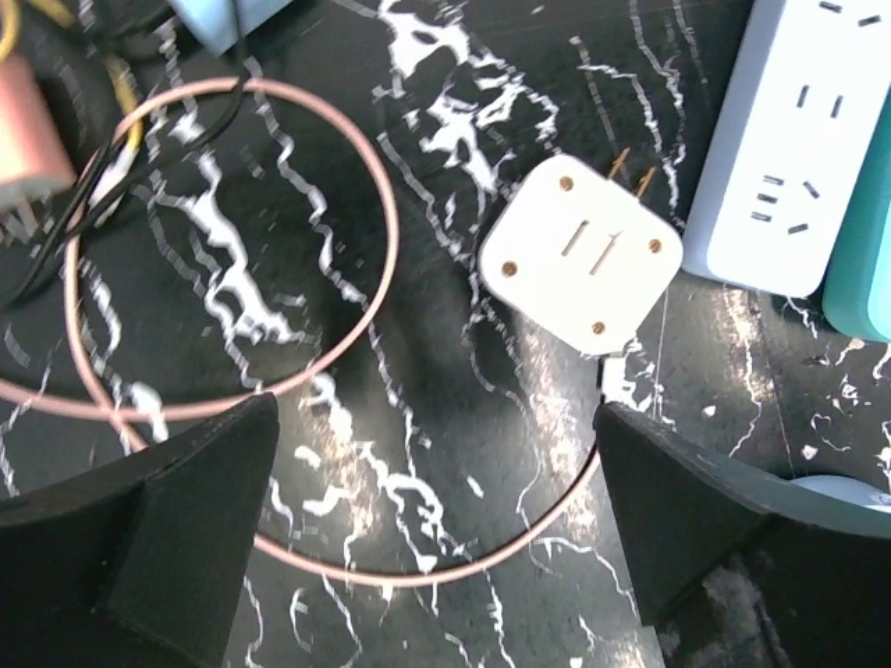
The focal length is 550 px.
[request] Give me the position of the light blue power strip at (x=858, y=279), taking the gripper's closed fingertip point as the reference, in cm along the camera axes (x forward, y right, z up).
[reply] (4.5, 15.1, 4.1)
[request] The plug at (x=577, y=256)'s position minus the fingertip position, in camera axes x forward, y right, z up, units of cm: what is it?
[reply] (4.7, 4.9, 4.9)
